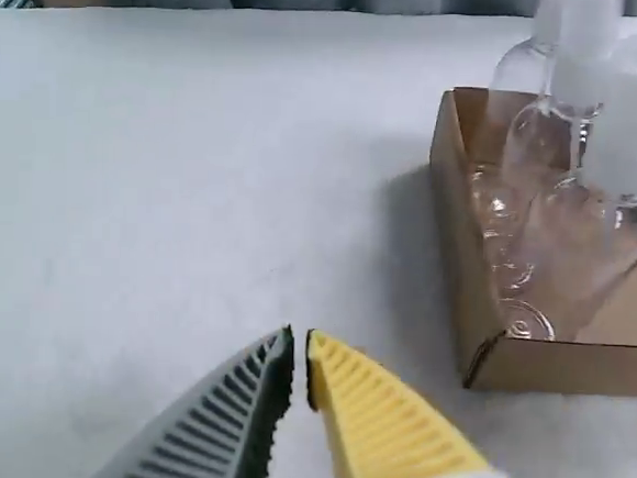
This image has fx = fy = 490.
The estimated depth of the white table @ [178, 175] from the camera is 28.8 centimeters.
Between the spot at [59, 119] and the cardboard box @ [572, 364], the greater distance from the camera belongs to the spot at [59, 119].
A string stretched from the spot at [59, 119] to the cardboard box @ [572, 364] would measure 31.4 centimeters.
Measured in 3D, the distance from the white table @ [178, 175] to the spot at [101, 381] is 12.4 centimeters.
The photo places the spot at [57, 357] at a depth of 21.8 centimeters.
